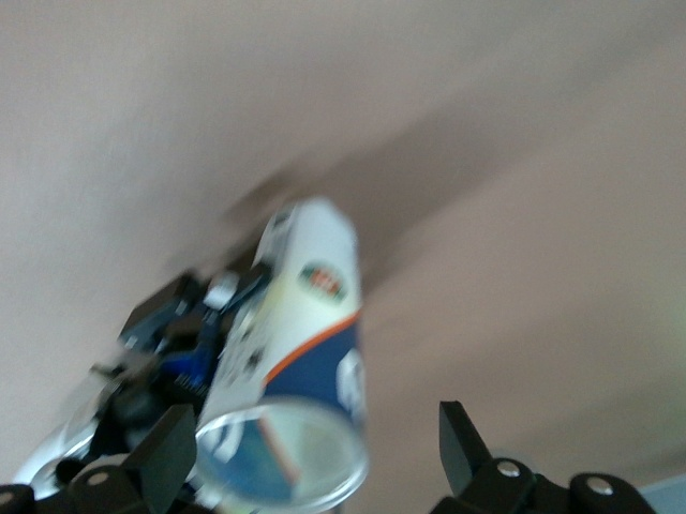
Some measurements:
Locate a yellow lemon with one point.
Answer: I can't tell, because I don't see any yellow lemon.
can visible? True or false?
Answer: True.
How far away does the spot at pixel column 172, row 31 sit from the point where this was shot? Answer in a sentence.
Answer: That's 10.0 inches.
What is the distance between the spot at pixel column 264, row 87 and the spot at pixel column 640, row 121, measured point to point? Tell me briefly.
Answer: Somewhere around 10.7 inches.
